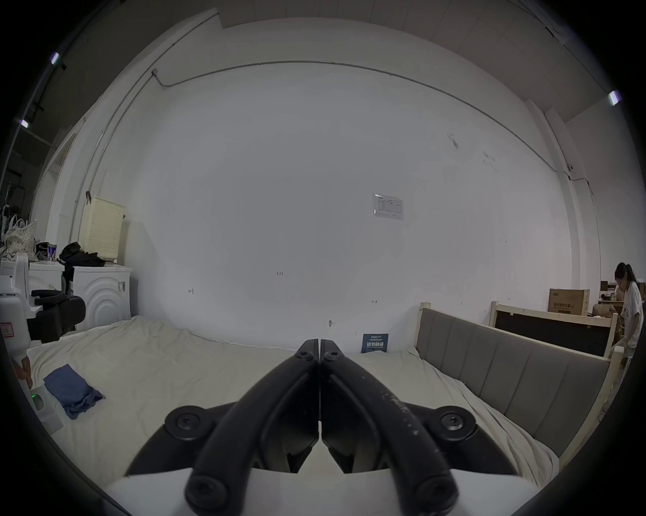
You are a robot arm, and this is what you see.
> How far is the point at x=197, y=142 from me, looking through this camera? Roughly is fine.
Roughly 1.2 m.
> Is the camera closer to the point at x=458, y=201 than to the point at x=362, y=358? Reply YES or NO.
NO
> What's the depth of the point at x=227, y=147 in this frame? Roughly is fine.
Approximately 1.2 m.
